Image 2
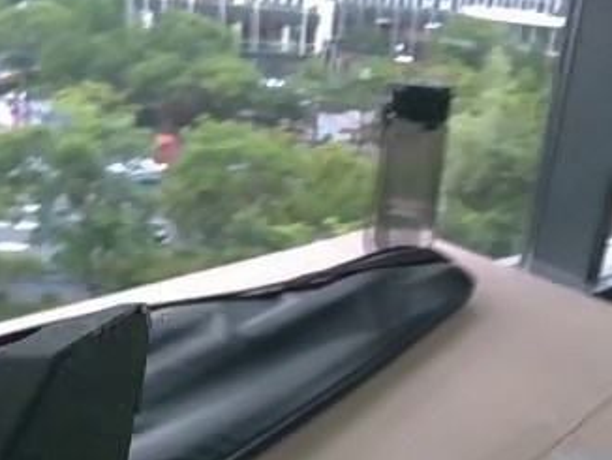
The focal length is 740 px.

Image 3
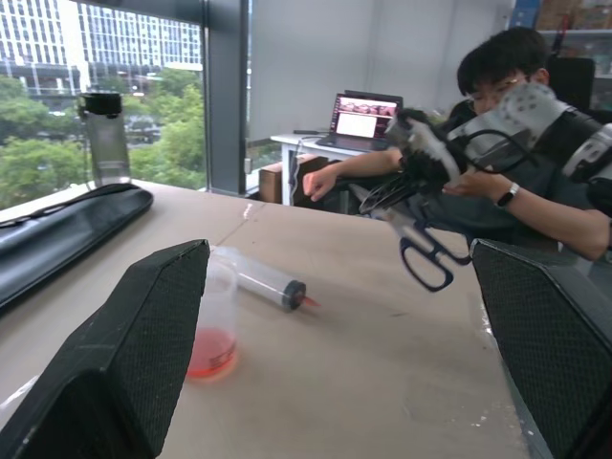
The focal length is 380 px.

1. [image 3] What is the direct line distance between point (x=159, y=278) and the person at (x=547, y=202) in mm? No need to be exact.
938 millimeters
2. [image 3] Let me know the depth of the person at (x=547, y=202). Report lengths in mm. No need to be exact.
821 millimeters
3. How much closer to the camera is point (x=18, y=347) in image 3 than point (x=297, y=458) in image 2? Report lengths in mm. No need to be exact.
103 millimeters
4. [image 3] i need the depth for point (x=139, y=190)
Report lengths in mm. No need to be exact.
700 millimeters
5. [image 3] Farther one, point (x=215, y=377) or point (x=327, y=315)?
point (x=327, y=315)
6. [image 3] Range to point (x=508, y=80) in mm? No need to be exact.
813 millimeters
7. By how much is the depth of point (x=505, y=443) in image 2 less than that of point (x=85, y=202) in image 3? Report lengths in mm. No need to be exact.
118 millimeters
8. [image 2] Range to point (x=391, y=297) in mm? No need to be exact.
627 millimeters
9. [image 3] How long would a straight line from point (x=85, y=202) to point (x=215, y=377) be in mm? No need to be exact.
428 millimeters
